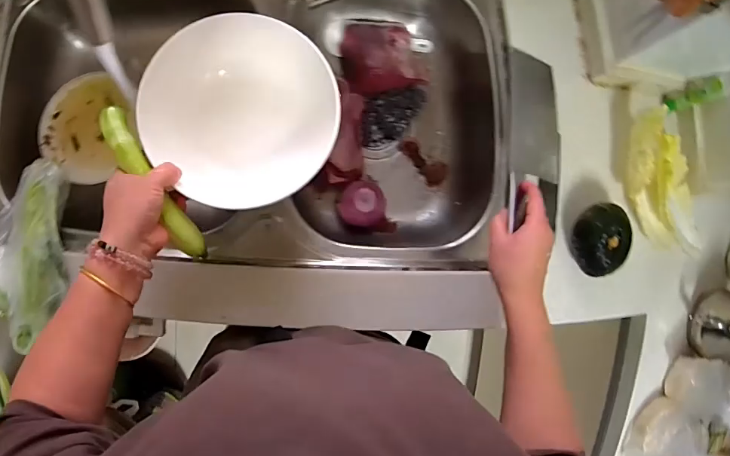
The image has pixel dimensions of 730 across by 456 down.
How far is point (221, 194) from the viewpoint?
44.1 cm

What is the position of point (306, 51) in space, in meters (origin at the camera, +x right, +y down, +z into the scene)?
(-0.056, -0.185, 0.462)

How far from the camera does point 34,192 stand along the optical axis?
50.6 centimetres

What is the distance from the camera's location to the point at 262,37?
0.453 meters

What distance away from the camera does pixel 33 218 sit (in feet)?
1.589

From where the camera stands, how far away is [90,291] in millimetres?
347

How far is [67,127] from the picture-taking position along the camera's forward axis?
0.613m

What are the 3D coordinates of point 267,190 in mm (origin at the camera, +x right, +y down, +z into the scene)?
(-96, -37, 449)

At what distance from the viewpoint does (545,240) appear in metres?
0.490

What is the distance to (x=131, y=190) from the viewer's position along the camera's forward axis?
385mm

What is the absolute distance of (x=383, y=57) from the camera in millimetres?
651

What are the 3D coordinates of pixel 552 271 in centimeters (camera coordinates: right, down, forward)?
(27.6, 6.6, 63.1)

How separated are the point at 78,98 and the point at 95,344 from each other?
19.06 inches
